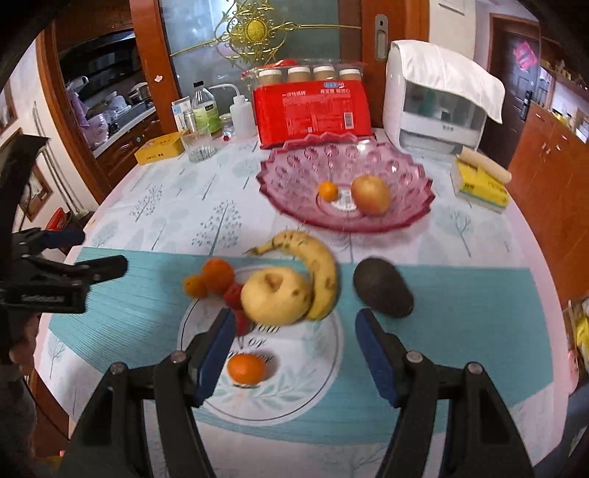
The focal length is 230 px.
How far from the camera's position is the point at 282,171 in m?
0.371

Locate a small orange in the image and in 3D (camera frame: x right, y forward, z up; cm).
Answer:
[328,191], at (5.3, 35.5, 10.0)

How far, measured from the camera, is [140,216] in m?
0.407

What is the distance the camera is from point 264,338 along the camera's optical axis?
247 millimetres

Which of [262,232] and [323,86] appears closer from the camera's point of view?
[262,232]

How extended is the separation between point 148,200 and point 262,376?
46.6 centimetres

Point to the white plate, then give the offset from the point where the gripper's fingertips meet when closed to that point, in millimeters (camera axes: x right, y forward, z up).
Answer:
(324,382), offset (30, 82, -103)

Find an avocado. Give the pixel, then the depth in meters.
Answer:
[383, 292], 0.224 meters

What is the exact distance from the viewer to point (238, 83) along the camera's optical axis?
0.549 metres

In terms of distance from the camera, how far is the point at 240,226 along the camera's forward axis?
14.13 inches

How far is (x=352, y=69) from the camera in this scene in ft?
1.345

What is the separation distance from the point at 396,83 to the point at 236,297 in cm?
53.1

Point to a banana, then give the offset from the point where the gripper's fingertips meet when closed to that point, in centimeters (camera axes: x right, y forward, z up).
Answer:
[317, 265], offset (2.5, 14.2, 2.1)

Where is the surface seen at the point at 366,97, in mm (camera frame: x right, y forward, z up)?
(179, 449, 393)

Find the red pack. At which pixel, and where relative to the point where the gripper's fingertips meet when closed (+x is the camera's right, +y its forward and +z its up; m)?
(313, 110), offset (0.041, 0.319, 0.368)

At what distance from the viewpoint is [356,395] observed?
0.654ft

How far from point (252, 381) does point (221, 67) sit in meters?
0.799

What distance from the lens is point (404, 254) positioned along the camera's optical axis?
0.995 ft

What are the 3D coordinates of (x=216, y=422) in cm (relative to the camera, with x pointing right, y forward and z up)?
(-8.8, 18.5, -18.9)

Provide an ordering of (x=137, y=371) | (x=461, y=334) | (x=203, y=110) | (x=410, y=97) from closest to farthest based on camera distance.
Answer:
(x=137, y=371) < (x=461, y=334) < (x=410, y=97) < (x=203, y=110)

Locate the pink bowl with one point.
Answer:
(280, 184)

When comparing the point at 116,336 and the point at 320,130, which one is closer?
the point at 116,336

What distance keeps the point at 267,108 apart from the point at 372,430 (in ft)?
1.973
